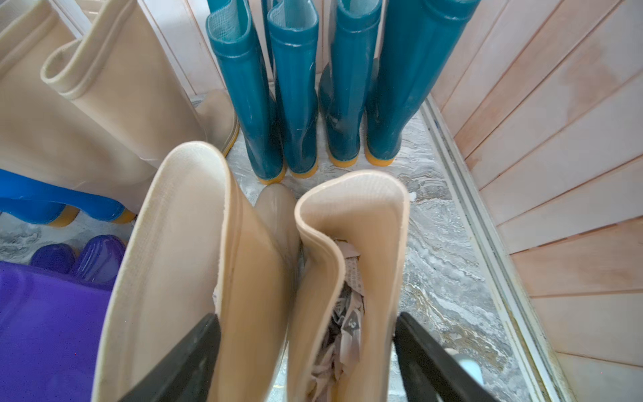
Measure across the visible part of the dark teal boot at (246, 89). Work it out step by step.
Physical span ≈ 4.1 cm
Opposite edges: (229, 94), (267, 84)
Span in the image = √((267 - 229)² + (94 - 84)²) = 39 px
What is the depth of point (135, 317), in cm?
12.5
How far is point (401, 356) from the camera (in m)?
0.096
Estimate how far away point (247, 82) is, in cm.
22.1
